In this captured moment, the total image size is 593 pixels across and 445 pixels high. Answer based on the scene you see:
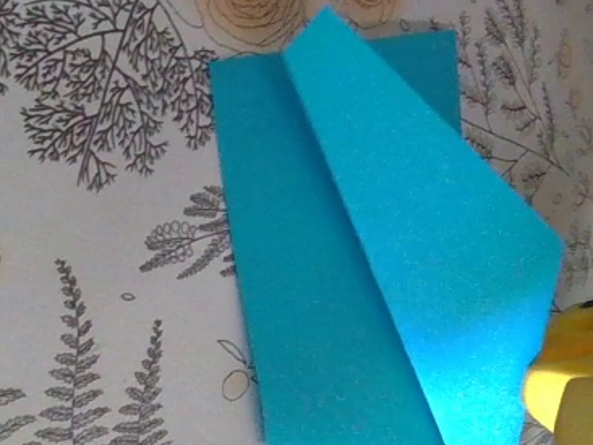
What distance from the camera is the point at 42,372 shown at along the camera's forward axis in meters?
0.125

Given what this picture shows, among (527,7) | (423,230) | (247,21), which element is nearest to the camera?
(247,21)

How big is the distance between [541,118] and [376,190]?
0.385 feet

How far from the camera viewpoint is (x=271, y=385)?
16.7 cm

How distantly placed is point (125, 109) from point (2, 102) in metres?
0.026

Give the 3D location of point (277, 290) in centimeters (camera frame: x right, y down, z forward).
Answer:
(-0.5, 1.7, 16.4)

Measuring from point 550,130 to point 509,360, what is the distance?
10.1cm

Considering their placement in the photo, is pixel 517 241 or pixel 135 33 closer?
pixel 135 33

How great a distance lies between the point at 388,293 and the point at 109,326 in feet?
0.262

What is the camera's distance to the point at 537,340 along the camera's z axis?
0.205 meters

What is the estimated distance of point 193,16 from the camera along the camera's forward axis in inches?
5.47

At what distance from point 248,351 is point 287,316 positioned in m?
0.014

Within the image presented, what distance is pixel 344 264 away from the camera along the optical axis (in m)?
0.176

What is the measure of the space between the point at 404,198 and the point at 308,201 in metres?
0.025

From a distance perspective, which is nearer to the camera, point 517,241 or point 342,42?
point 342,42

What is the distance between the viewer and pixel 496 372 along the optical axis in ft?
0.669

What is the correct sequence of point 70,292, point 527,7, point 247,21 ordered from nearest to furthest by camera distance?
point 70,292 < point 247,21 < point 527,7

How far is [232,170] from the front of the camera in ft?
0.495

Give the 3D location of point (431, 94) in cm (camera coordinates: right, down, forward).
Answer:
(4.1, -4.0, 19.9)

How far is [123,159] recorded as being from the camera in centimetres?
13.1

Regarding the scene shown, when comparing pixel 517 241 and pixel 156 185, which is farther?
pixel 517 241

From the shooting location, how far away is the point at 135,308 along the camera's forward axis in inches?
5.44

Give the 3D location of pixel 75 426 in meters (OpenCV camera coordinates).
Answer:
(-0.047, 0.043, 0.132)
